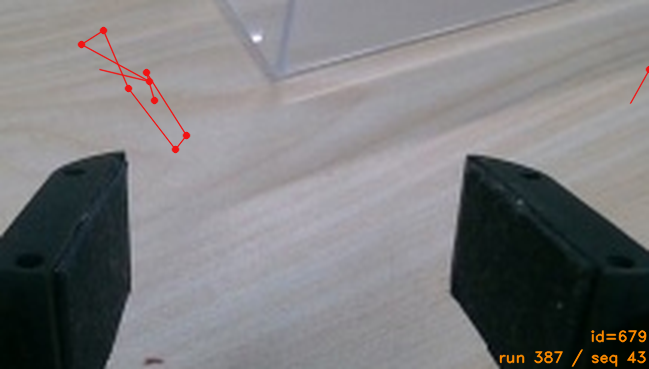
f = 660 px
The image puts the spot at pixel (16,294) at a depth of 69 millimeters.
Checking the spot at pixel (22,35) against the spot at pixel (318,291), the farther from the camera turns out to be the spot at pixel (22,35).
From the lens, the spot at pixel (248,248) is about 147 millimeters away.
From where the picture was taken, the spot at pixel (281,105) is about 175 millimeters away.
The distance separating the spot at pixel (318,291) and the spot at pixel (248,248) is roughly 18 millimeters.
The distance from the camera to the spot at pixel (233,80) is 177 millimeters.
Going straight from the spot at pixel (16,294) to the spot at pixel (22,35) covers 126 millimeters.
